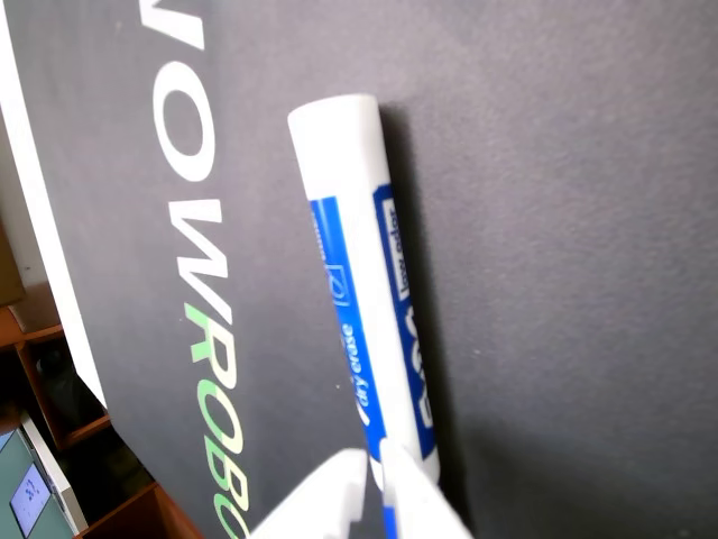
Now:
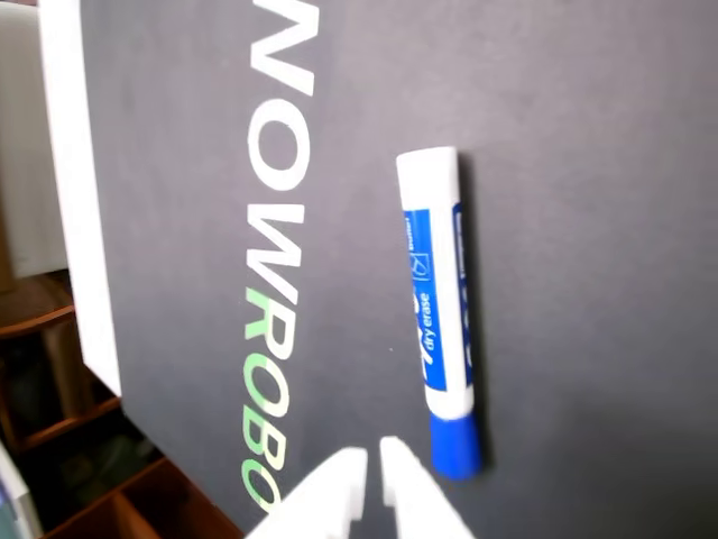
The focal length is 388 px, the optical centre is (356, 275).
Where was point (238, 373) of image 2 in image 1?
[193, 400]
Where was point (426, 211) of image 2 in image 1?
[333, 200]
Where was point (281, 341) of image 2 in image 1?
[225, 368]
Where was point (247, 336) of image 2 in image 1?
[194, 359]
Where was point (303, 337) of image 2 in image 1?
[245, 365]
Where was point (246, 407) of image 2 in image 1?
[206, 437]
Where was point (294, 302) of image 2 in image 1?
[229, 322]
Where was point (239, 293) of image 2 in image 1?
[178, 309]
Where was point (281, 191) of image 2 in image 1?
[195, 182]
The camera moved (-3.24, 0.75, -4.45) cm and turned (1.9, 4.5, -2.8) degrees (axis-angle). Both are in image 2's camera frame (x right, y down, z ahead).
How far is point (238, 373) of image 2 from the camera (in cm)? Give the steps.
In image 1: (193, 400)
Lens distortion: small
Corrected for the turn = (193, 400) rotated by (-1.9, -4.5, 2.8) degrees = (147, 410)
Parallax in x = 147 - 238 = -91 px
Pixels from centre = 147 - 356 = -209 px
Depth = (focal length * move right - pixels from centre * move ahead) / parallax = (388 * (-3.24) - (-209) * (-4.45)) / (-91) = (-1257.12 - 930.05) / (-91) = -2187.17 / (-91) = 24.0 cm
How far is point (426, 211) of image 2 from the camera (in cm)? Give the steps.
In image 1: (333, 200)
Lens distortion: small
Corrected for the turn = (333, 200) rotated by (-1.9, -4.5, 2.8) degrees = (306, 211)
Parallax in x = 306 - 426 = -120 px
Pixels from centre = 306 - 356 = -50 px
Depth = (focal length * move right - pixels from centre * move ahead) / parallax = (388 * (-3.24) - (-50) * (-4.45)) / (-120) = (-1257.12 - 222.5) / (-120) = -1479.62 / (-120) = 12.3 cm
